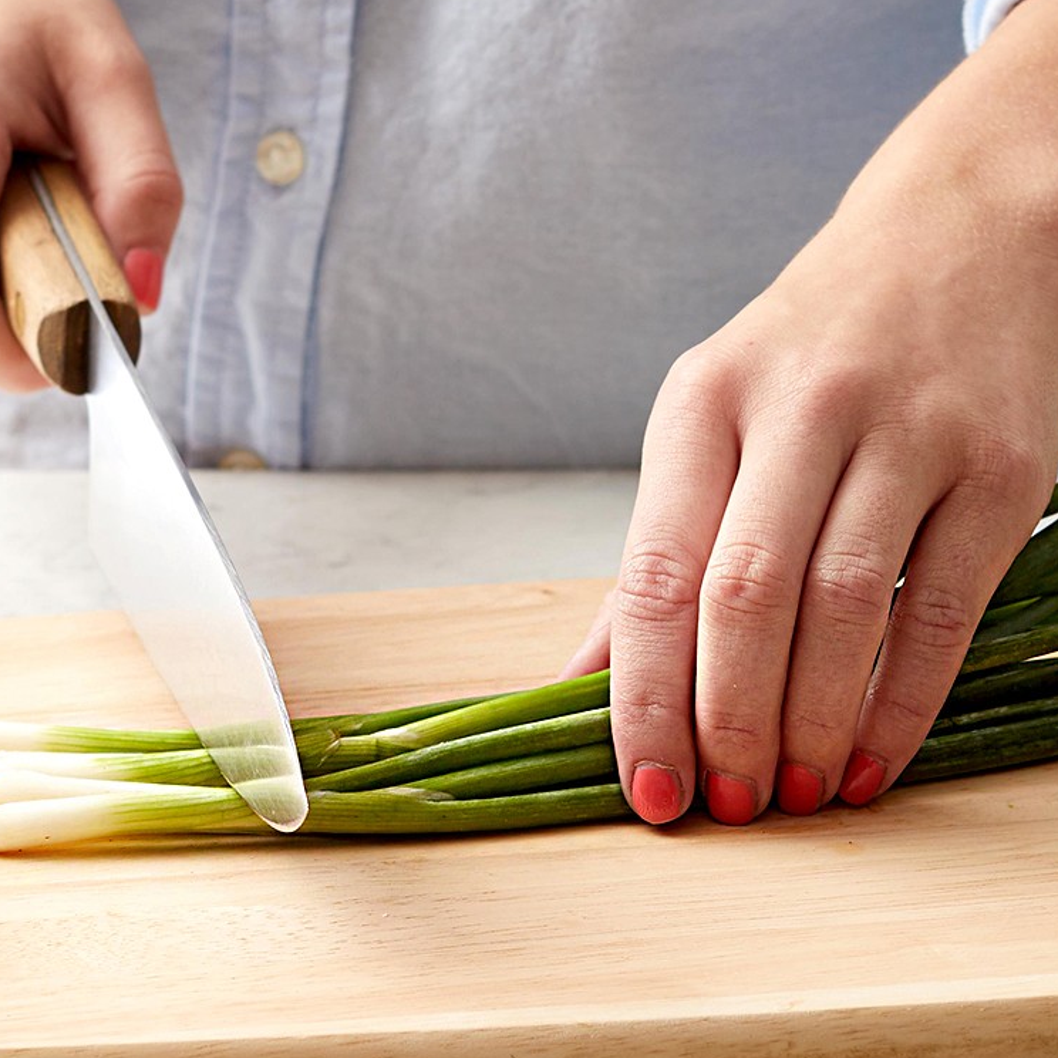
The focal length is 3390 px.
Could you tell me how far apart the knife at (147,488) and the bundle of green onion at (558,760) really are in centimetres? Roughly is fine.
=> The segment joining the knife at (147,488) and the bundle of green onion at (558,760) has a length of 11 cm.
Depth estimate for the knife, please. Report lengths in centimetres. Roughly is fine.
=> Seen from the camera, the knife lies at a depth of 68 cm.
what is distance of the bundle of green onion to the camera
Report lengths in centimetres. Roughly is fine.
=> The image puts the bundle of green onion at a depth of 65 cm.
